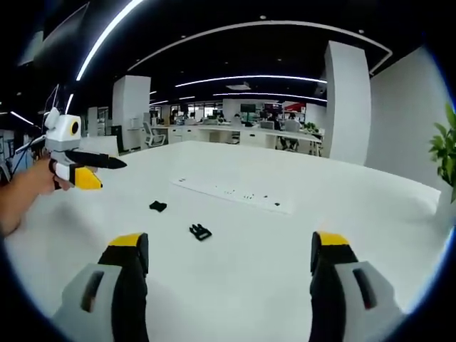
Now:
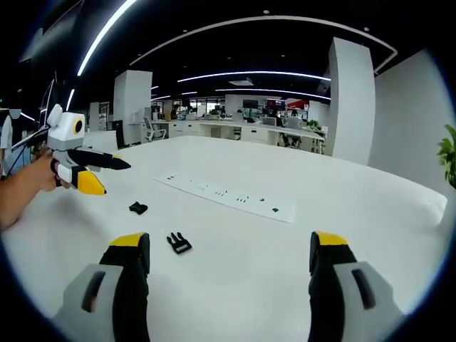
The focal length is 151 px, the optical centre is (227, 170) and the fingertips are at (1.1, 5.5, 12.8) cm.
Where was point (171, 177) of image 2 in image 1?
[182, 180]
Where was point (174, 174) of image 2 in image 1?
[184, 177]
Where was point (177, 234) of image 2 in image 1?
[197, 225]
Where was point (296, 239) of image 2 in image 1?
[295, 231]
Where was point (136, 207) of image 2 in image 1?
[156, 206]
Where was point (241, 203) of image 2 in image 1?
[247, 199]
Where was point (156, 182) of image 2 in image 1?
[169, 184]
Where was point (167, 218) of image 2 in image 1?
[183, 214]
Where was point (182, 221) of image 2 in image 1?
[199, 215]
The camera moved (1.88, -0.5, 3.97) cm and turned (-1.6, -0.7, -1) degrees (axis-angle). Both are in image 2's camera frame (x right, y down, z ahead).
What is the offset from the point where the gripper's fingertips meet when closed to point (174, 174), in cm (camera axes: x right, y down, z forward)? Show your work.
In image 1: (184, 177)
Lens distortion: too large to triangulate
Depth by eye ~ 34.2 cm
Right of the camera ~ -12.6 cm
Down from the camera ~ 1.1 cm
From the fingertips = (right, down, depth) - fingertips = (-12.6, 1.1, 34.2) - (1.1, 5.5, 12.8) = (-13.7, -4.4, 21.4) cm
Would closing now pinch that exact spot? no
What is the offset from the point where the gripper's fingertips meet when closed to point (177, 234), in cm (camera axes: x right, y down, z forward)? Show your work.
In image 1: (197, 225)
Lens distortion: too large to triangulate
Depth by eye ~ 16.7 cm
Right of the camera ~ -6.2 cm
Down from the camera ~ 8.0 cm
From the fingertips = (right, down, depth) - fingertips = (-6.2, 8.0, 16.7) - (1.1, 5.5, 12.8) = (-7.3, 2.5, 3.9) cm
Would closing now pinch that exact spot? no
